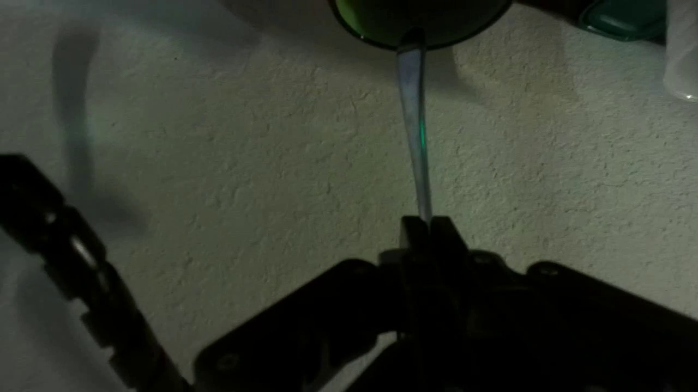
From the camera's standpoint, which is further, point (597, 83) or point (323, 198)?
point (597, 83)

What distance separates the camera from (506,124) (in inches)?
12.04

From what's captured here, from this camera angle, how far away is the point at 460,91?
29.8 cm

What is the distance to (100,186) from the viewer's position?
210mm

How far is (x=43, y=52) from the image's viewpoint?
216mm

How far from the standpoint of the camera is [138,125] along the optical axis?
0.729 feet

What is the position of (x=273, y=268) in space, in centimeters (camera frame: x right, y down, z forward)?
(-4.5, 4.1, 23.0)

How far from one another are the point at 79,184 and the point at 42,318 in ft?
0.221

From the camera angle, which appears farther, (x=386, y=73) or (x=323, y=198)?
(x=386, y=73)

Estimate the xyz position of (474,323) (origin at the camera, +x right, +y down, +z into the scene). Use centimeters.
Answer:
(3.4, 3.5, 11.2)

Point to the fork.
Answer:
(414, 114)

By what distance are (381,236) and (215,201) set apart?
10.3 cm

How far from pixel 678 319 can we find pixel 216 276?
0.197 m

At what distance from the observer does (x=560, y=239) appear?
29.9cm

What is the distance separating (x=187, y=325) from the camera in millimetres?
211

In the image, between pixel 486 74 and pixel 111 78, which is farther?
pixel 486 74

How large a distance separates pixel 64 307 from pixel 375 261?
0.165m

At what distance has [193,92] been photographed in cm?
23.5
